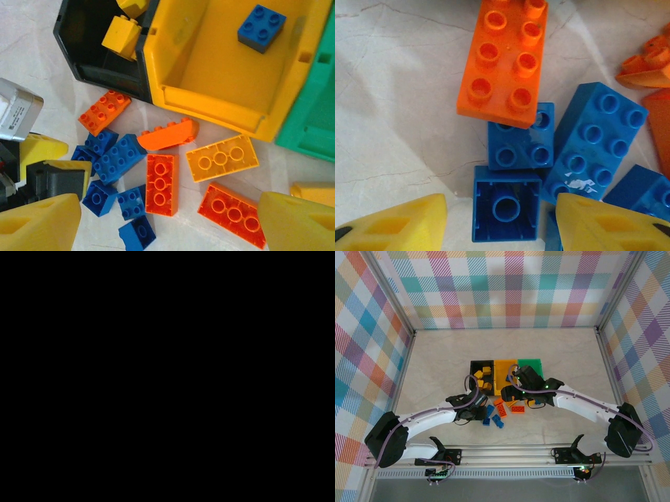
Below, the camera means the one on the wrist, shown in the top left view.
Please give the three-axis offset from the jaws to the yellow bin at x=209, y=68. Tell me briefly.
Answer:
4.7cm to the right, 3.0cm up and 16.5cm forward, gripper frame.
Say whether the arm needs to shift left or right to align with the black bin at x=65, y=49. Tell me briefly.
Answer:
Hmm, left.
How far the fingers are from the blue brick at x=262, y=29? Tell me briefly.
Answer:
Around 18.1cm, I'd say.
